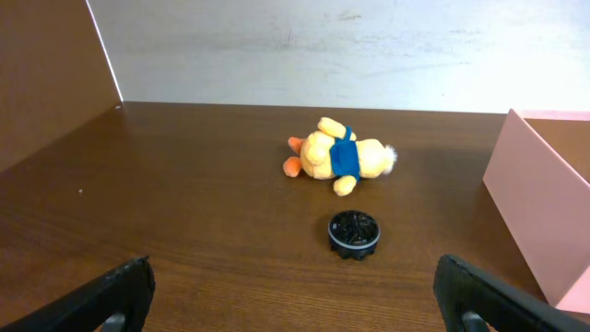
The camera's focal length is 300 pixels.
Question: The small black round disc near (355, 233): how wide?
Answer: 2.0 in

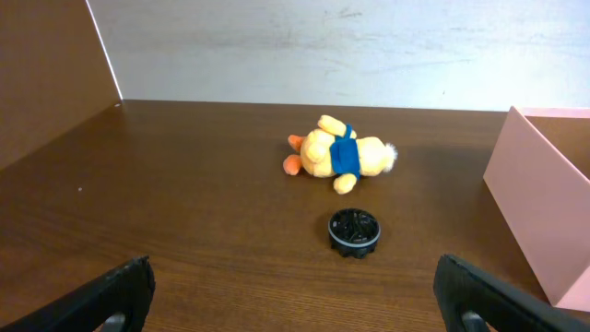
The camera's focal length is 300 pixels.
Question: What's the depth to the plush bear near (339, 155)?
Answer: 14.7 in

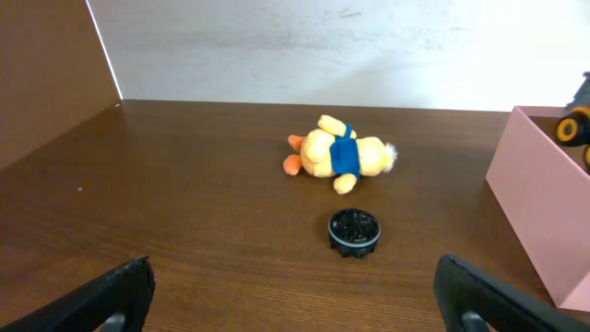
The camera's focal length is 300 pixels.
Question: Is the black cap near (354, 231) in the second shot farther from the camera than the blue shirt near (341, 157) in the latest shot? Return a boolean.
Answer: false

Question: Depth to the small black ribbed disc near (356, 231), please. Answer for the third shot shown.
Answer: 11.8 in

